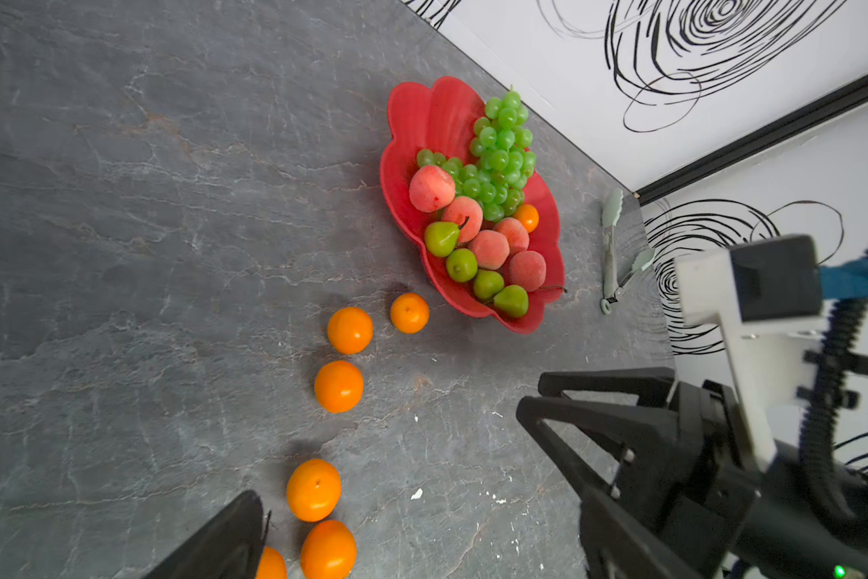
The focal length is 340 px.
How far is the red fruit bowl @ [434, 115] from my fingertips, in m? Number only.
0.355
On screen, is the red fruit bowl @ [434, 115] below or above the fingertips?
above
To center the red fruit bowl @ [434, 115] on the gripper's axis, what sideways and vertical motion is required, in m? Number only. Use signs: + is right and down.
[0.013, -0.095]
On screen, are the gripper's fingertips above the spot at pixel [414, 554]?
yes
